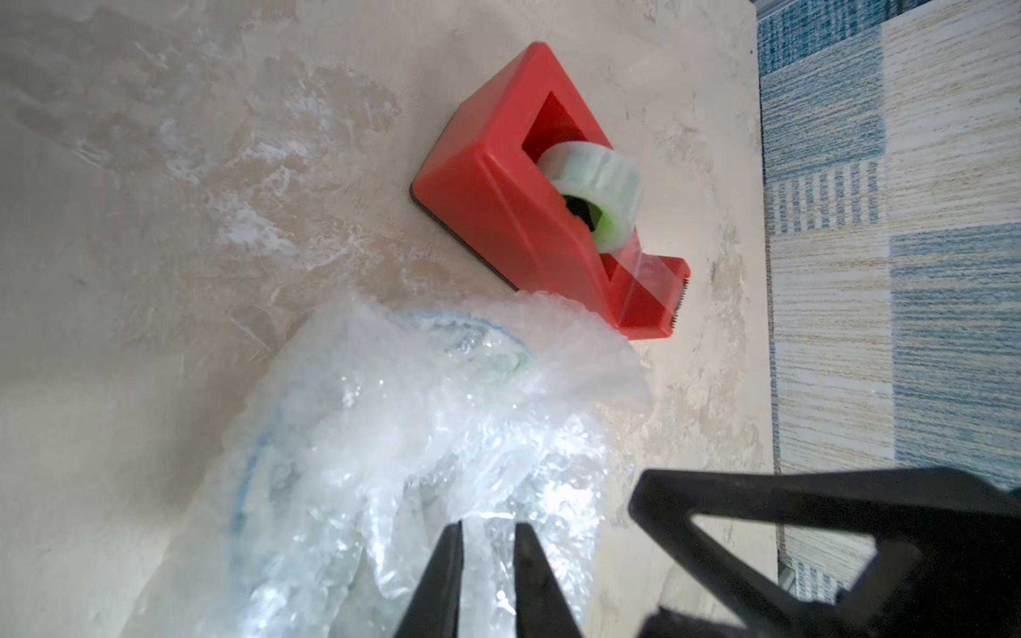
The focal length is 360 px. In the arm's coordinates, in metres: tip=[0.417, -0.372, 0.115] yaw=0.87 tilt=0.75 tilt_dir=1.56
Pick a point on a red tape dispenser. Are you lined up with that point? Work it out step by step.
Red tape dispenser: pixel (498, 193)
Where the gripper would land, going straight down: (382, 419)
Gap right in the image ≈ 0.029 m
Gap up in the image ≈ 0.093 m
Image right, in the arm's axes = (cos(yaw), sin(yaw)) = (cos(0.87), sin(0.87)) = (0.645, 0.764)
Image up, in the arm's axes = (-sin(yaw), cos(yaw)) = (-0.764, 0.645)
Move = gap right × image right + gap up × image up = 0.029 × (0.645, 0.764) + 0.093 × (-0.764, 0.645) = (-0.052, 0.082) m
New position = tip + move = (0.417, -0.372) + (-0.052, 0.082) = (0.365, -0.290) m
Distance to move = √((-0.052)² + 0.082²) = 0.097 m
Lined up (within 0.02 m)? 0.097 ≥ 0.02, so no
